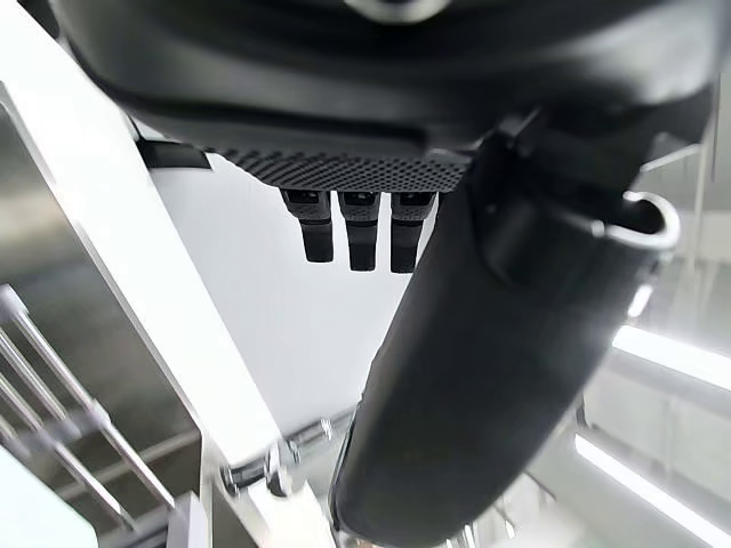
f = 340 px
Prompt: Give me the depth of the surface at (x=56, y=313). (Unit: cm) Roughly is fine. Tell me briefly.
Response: Roughly 30 centimeters from the viewpoint.

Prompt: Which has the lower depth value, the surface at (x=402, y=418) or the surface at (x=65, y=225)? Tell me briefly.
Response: The surface at (x=402, y=418) sits closer.

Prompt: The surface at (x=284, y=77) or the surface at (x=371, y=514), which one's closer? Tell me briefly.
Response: The surface at (x=284, y=77) is closest.

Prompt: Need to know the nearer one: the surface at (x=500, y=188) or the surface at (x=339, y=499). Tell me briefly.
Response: The surface at (x=500, y=188) sits closer.

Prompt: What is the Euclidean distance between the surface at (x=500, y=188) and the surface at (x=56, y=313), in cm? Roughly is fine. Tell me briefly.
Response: Just about 40 centimeters.

